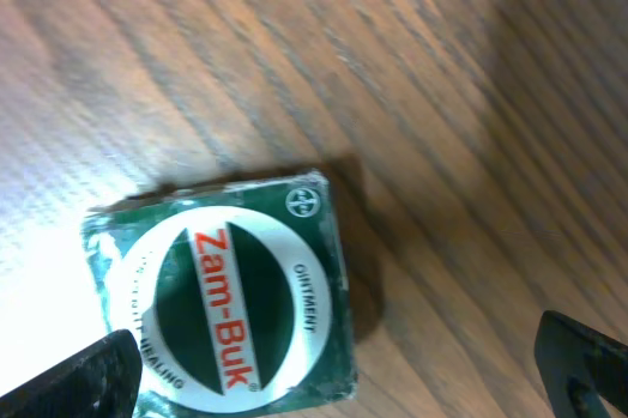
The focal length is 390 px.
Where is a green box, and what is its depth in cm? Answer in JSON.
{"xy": [217, 262], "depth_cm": 9.7}
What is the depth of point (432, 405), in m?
0.136
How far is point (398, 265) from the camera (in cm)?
12.8
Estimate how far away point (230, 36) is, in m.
0.116
